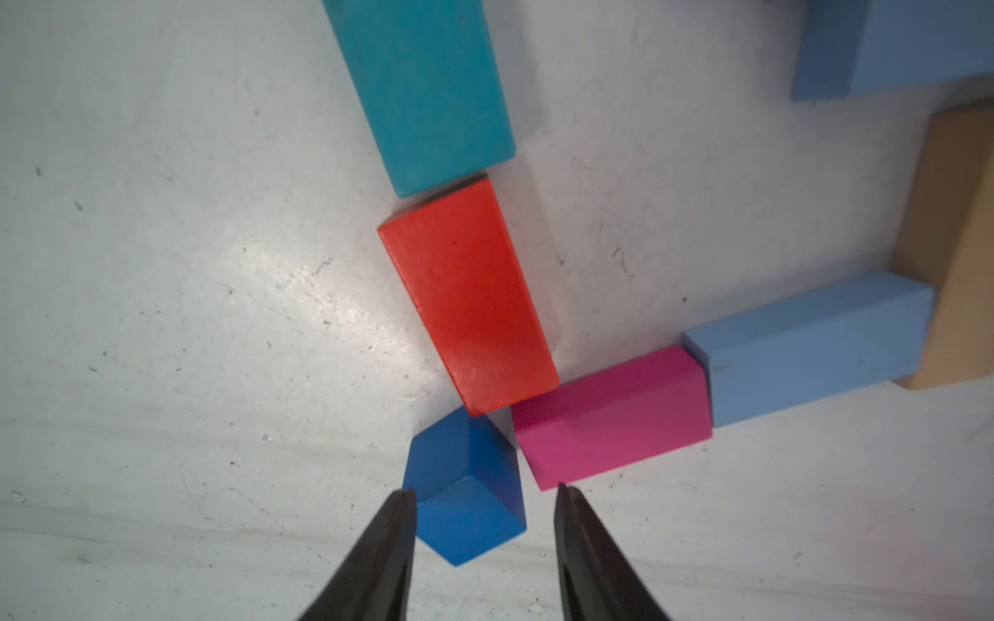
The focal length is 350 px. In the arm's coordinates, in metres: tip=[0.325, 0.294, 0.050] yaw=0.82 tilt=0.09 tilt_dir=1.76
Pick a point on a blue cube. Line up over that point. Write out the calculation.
Blue cube: pixel (462, 484)
Where the gripper would land: (489, 487)
Gap right in the picture: about -0.007 m
Gap up in the picture: about 0.003 m
Picture right, in the arm's axes = (cos(yaw), sin(yaw)) = (cos(0.82), sin(0.82)) = (0.682, 0.731)
Picture up, in the arm's axes = (-sin(yaw), cos(yaw)) = (-0.731, 0.682)
Move = gap right * picture right + gap up * picture up = -0.007 * (0.682, 0.731) + 0.003 * (-0.731, 0.682) = (-0.007, -0.003) m
New position = tip + move = (0.325, 0.294) + (-0.007, -0.003) = (0.318, 0.291) m
Length of the move = sqrt((-0.007)^2 + (-0.003)^2) = 0.008 m
Already lined up (within 0.02 m)? 0.008 < 0.02, so yes
